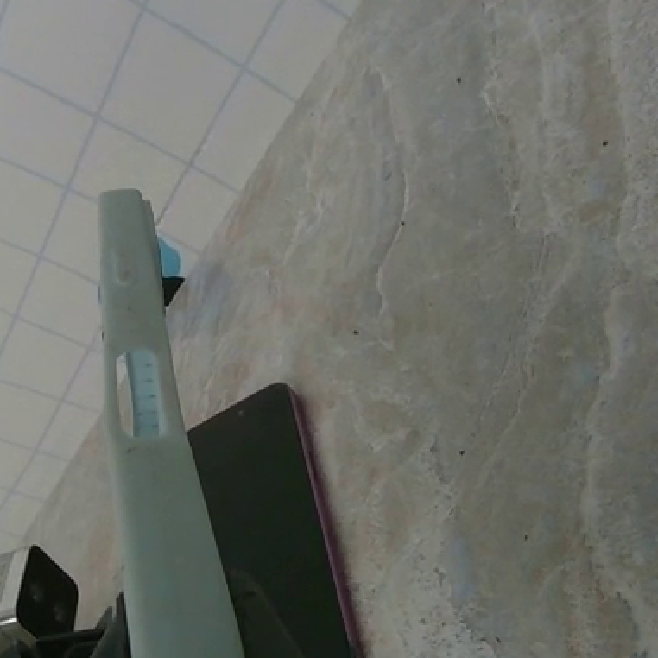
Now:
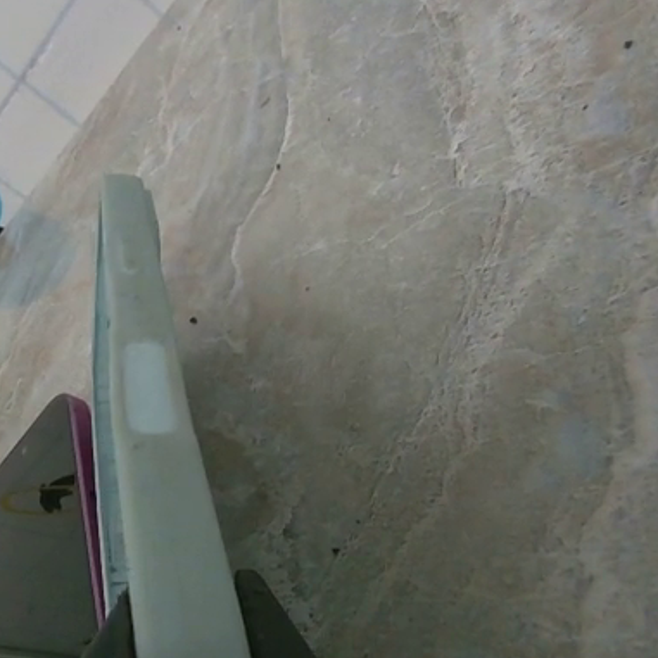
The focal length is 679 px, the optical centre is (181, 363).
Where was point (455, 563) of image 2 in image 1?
[526, 445]
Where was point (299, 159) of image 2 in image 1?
[416, 217]
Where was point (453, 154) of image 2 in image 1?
[513, 212]
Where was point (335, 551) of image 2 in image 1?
[462, 453]
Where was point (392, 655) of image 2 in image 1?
[497, 498]
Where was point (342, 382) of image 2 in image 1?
[457, 358]
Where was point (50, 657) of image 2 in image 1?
[290, 550]
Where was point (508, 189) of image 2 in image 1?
[545, 233]
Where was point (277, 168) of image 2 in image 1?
[402, 224]
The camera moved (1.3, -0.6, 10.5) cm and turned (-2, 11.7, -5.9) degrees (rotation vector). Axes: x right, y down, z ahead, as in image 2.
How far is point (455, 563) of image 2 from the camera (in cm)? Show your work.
In image 1: (526, 445)
Lens distortion: small
Corrected for the turn = (526, 445) rotated by (2, -11.7, 5.9) degrees = (357, 441)
Parallax in y = 441 - 563 = -122 px
Pixels from centre = 441 - 363 = 78 px
Depth = (focal length * move down - pixels from centre * move ahead) / parallax = (679 * (-0.6) - 78 * 10.5) / (-122) = (-407.4 - 819) / (-122) = -1226.4 / (-122) = 10.1 cm
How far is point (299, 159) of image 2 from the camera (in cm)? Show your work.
In image 1: (416, 217)
Lens distortion: small
Corrected for the turn = (416, 217) rotated by (2, -11.7, 5.9) degrees = (285, 217)
Parallax in y = 217 - 159 = 58 px
Pixels from centre = 217 - 363 = -146 px
Depth = (focal length * move down - pixels from centre * move ahead) / parallax = (679 * (-0.6) - (-146) * 10.5) / 58 = (-407.4 - (-1533)) / 58 = 1125.6 / 58 = 19.4 cm
